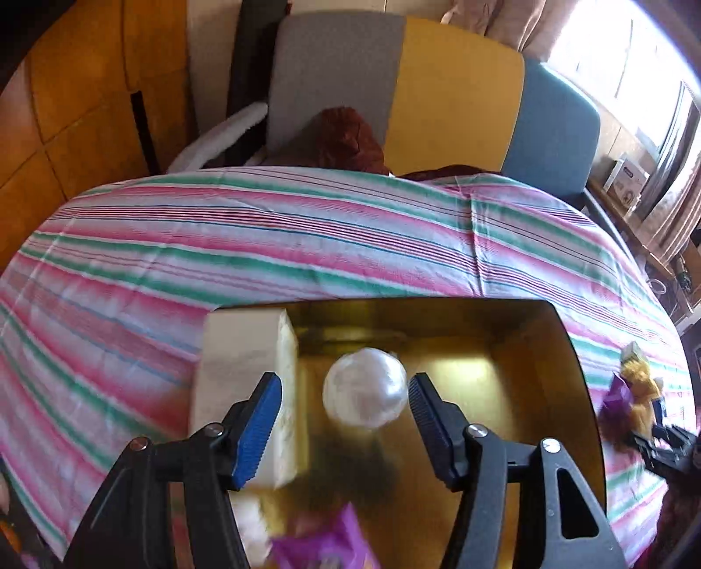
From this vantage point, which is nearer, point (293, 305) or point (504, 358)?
point (293, 305)

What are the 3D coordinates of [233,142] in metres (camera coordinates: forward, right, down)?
(0.535, -0.275, -0.401)

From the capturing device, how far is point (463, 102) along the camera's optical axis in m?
0.547

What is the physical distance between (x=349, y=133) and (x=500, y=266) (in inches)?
21.78

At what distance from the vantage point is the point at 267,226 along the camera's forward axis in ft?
0.910

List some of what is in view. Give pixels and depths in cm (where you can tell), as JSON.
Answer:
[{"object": "gold-lined box", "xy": [547, 350], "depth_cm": 18.3}, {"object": "purple wrapper", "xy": [323, 542]}, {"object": "striped tablecloth", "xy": [263, 237], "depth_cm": 26.8}, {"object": "white plastic-wrapped ball", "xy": [364, 388], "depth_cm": 13.1}, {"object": "pale block-shaped packet", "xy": [245, 363], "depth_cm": 13.4}]

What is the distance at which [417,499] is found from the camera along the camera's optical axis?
14.4 cm

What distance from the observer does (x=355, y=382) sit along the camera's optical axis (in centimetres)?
13.3

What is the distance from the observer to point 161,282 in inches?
8.95

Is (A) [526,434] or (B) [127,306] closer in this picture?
(A) [526,434]

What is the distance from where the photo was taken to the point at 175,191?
0.312m

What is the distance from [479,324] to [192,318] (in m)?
0.246

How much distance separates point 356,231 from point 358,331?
129mm

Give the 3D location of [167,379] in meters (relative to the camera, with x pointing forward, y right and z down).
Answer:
(0.177, -0.143, 0.060)

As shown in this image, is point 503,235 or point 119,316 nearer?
point 119,316

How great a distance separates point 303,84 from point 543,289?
79.7 cm

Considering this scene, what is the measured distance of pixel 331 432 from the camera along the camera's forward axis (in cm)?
16.9

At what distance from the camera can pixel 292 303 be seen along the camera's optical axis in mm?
169
